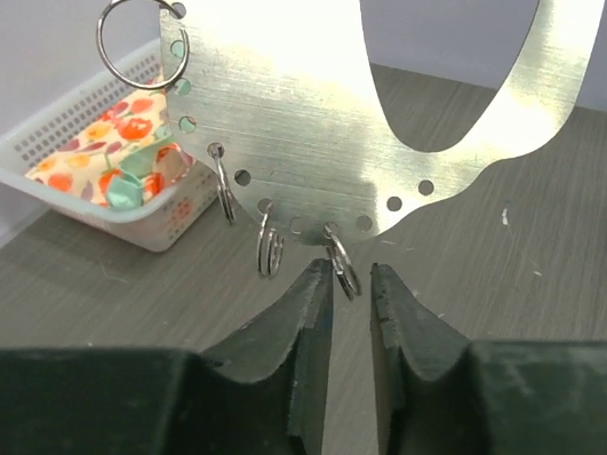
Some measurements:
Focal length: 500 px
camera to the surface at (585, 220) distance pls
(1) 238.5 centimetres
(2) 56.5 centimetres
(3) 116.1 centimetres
(2) 56.5 centimetres
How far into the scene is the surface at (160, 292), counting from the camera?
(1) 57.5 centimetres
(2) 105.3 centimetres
(1) 57.5 centimetres
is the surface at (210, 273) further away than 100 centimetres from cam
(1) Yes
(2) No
(2) No
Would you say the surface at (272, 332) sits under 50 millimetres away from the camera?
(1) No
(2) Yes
(1) No
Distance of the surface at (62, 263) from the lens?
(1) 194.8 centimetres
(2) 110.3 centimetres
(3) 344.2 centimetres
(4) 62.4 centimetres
(4) 62.4 centimetres
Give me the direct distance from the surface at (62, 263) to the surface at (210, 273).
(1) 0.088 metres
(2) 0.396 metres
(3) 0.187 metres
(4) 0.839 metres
(3) 0.187 metres
